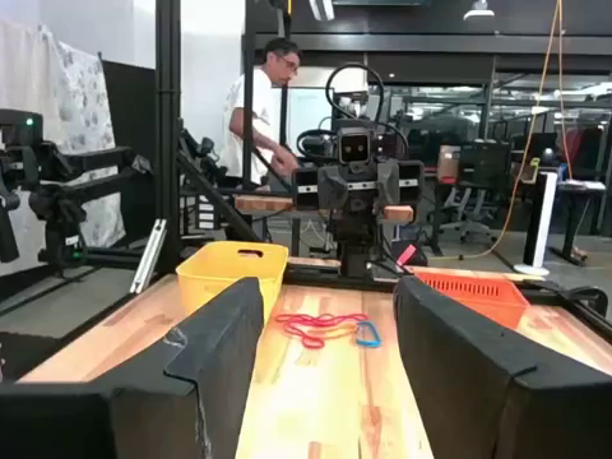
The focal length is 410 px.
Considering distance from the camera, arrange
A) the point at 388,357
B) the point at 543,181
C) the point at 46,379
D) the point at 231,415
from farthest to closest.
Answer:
the point at 543,181, the point at 388,357, the point at 46,379, the point at 231,415

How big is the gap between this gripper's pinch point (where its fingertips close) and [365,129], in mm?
507

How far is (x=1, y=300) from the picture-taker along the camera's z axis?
7.282 feet

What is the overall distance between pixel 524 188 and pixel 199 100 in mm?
2963

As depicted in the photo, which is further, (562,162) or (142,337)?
(562,162)

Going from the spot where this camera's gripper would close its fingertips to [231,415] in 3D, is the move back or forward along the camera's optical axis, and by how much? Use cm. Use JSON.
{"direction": "back", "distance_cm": 3.3}

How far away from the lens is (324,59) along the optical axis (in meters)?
3.900

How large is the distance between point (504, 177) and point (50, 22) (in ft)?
12.479

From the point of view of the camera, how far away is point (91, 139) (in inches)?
106.81

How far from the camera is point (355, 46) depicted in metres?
3.850

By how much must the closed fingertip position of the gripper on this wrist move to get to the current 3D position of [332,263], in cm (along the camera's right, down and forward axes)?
(4.6, 5.2, 75.7)

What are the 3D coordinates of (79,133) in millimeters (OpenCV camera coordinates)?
(-1454, -618, 2609)

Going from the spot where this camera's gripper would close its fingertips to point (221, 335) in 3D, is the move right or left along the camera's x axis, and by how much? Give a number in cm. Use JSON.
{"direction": "left", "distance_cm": 2.2}

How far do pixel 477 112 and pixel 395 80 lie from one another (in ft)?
2.765

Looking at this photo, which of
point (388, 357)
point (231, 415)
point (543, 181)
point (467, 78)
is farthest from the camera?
point (467, 78)

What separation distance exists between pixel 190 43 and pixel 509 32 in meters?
2.837

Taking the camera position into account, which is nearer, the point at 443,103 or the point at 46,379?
the point at 46,379

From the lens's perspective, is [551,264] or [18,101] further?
[551,264]

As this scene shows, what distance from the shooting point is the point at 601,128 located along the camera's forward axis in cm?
406.3

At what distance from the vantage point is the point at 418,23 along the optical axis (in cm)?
377.3

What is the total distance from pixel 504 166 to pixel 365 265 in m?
3.530

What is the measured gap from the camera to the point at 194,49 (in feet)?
11.210

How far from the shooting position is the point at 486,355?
0.223 ft

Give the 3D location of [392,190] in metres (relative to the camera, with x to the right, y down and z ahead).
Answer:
(0.116, -0.053, 0.568)

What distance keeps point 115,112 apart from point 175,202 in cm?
255.1

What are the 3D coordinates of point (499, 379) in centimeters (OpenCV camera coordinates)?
(3.0, 2.3, 6.4)

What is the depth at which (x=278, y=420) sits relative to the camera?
0.397 metres
